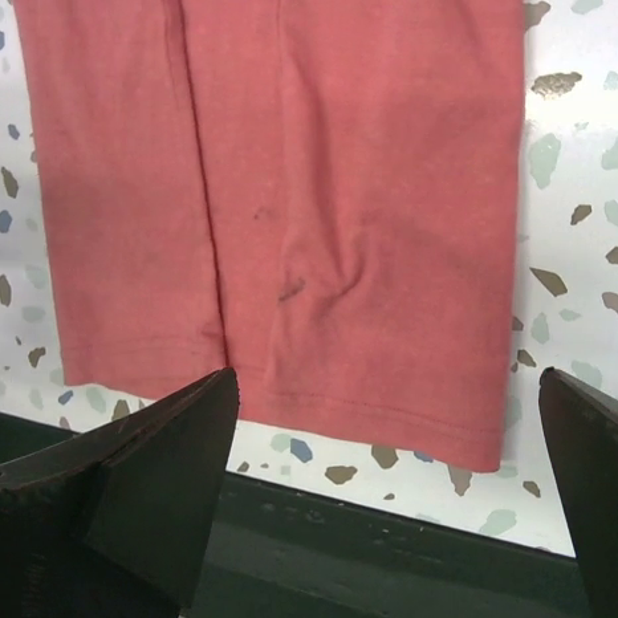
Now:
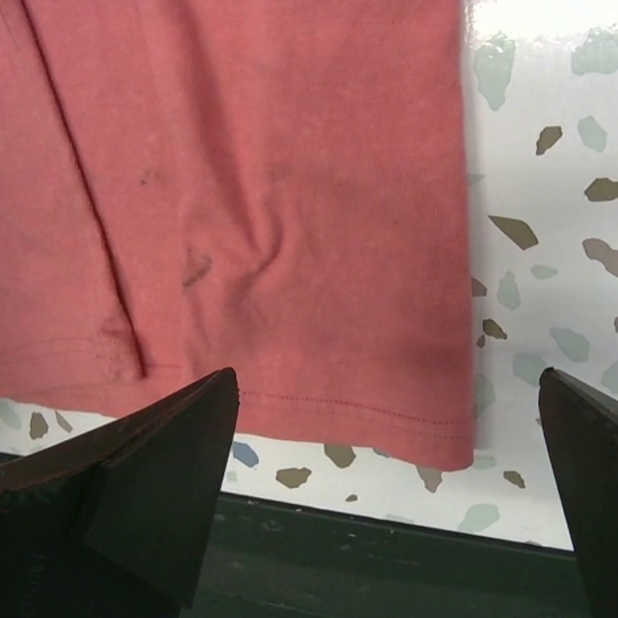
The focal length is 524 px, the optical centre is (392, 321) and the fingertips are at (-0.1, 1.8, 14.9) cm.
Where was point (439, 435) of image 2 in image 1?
[473, 441]
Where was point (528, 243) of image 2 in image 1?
[559, 291]
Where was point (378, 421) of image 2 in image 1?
[423, 426]
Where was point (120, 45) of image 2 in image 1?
[258, 115]
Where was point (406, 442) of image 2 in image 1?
[445, 445]
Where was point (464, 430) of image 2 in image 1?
[495, 438]
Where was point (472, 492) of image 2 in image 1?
[495, 498]
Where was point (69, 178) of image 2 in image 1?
[196, 208]
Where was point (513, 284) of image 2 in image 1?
[545, 323]
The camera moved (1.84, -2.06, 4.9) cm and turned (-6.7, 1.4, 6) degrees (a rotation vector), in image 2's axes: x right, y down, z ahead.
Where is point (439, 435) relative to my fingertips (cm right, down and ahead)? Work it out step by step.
Same point in image 1: (473, 441)
Lens distortion: small
With the camera's turn undone = (473, 441) rotated by (6.7, -1.4, -6) degrees = (467, 370)
Disparity in y = 370 - 435 = -65 px
Pixels from centre = 370 - 321 = 49 px
Depth = (focal length · move down - pixels from centre · move ahead) / disparity = (524 · (-2.06) - 49 · 4.9) / (-65) = (-1079.44 - 240.1) / (-65) = -1319.54 / (-65) = 20.3 cm
Right of the camera = (x - centre x) · depth / focal length = (439 - 392) · 20.3 / 524 = 1.8 cm
Down from the camera = (y - centre y) · depth / focal length = (435 - 321) · 20.3 / 524 = 4.4 cm
Offset = (right, down, depth) - fingertips = (1.8, 4.4, 20.3) - (-0.1, 1.8, 14.9) = (1.9, 2.6, 5.4) cm
Between the fingers? no
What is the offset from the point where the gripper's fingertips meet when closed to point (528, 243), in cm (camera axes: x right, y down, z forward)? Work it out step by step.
Same point in image 1: (559, 291)
Lens distortion: small
With the camera's turn undone = (559, 291) rotated by (6.7, -1.4, -6) degrees = (540, 212)
Disparity in y = 212 - 243 = -31 px
Pixels from centre = 212 - 321 = -109 px
Depth = (focal length · move down - pixels from centre · move ahead) / disparity = (524 · (-2.06) - (-109) · 4.9) / (-31) = (-1079.44 - (-534.1)) / (-31) = -545.34 / (-31) = 17.6 cm
Right of the camera = (x - centre x) · depth / focal length = (528 - 392) · 17.6 / 524 = 4.6 cm
Down from the camera = (y - centre y) · depth / focal length = (243 - 321) · 17.6 / 524 = -2.6 cm
Offset = (right, down, depth) - fingertips = (4.6, -2.6, 17.6) - (-0.1, 1.8, 14.9) = (4.7, -4.4, 2.7) cm
Between the fingers? no
